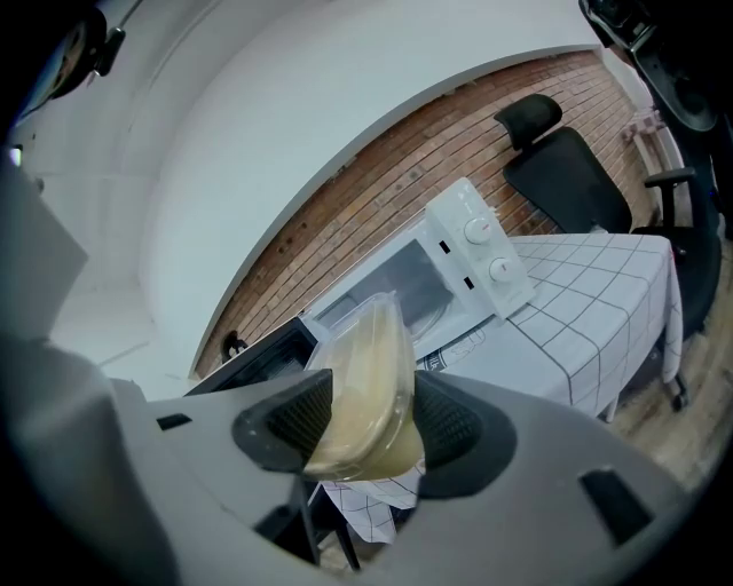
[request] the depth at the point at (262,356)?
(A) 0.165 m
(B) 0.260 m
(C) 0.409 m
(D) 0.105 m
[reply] (B)
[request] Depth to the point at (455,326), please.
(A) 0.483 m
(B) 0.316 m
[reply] (B)
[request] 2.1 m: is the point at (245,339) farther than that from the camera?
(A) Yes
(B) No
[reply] (B)
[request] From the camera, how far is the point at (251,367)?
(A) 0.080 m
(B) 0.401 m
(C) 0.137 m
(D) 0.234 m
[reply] (D)
